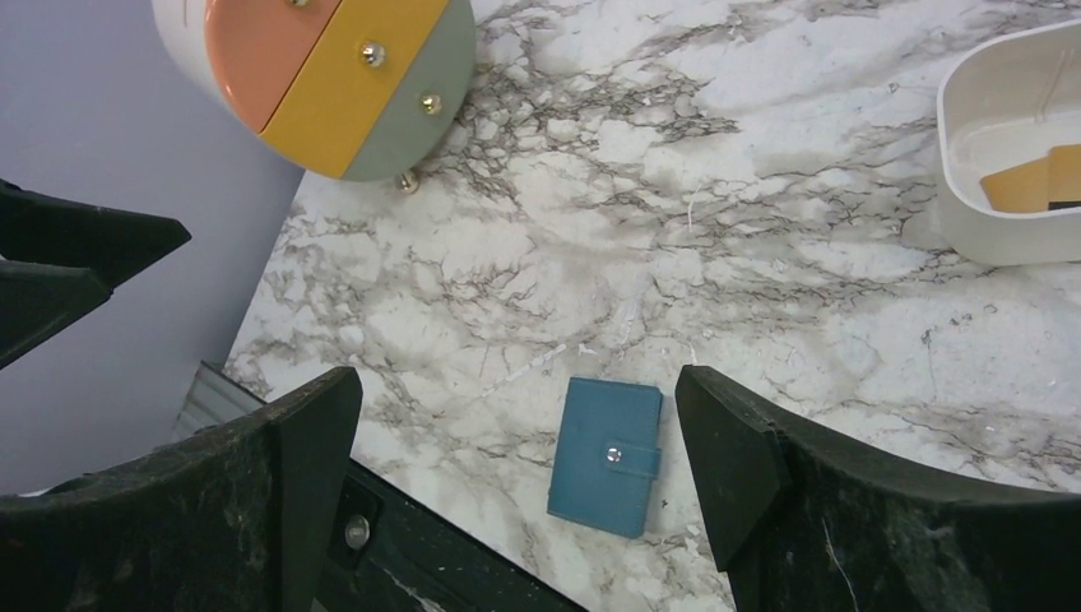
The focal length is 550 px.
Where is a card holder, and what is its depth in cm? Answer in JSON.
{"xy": [606, 468], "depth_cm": 39.0}
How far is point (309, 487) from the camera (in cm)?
11.5
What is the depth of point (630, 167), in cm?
47.0
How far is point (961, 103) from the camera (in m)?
0.319
